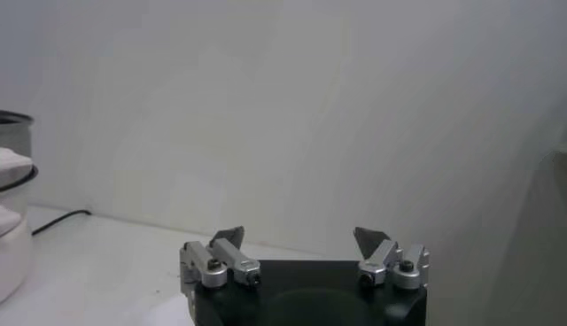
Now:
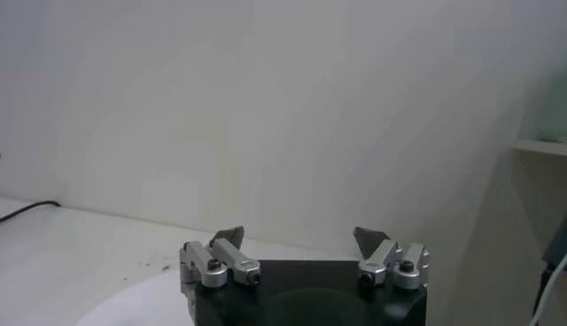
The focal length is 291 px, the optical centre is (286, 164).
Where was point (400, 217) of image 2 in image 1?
[429, 225]
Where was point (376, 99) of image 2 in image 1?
[403, 104]
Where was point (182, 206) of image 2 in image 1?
[208, 215]
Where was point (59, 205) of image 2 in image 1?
[90, 213]
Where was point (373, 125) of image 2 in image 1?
[401, 130]
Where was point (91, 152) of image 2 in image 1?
[119, 162]
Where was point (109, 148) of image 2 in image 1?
[136, 158]
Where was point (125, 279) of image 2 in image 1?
[156, 291]
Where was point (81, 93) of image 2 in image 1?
[108, 105]
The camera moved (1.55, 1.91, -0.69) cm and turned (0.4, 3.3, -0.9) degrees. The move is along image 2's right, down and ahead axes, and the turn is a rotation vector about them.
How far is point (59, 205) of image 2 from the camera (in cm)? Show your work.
Match in image 1: (90, 213)
Lens distortion: small
With the camera's turn undone = (90, 213) rotated by (-0.4, -3.3, 0.9) degrees = (64, 214)
Shift in y = 214 - 205 = 9 px, too small to triangulate
Depth by eye ≈ 61.4 cm
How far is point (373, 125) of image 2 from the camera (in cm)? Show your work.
Match in image 1: (401, 130)
Lens distortion: small
With the camera's turn undone = (401, 130) rotated by (-0.4, -3.3, 0.9) degrees = (382, 134)
Shift in x = 382 - 373 = 9 px, too small to triangulate
Depth by eye ≈ 54.8 cm
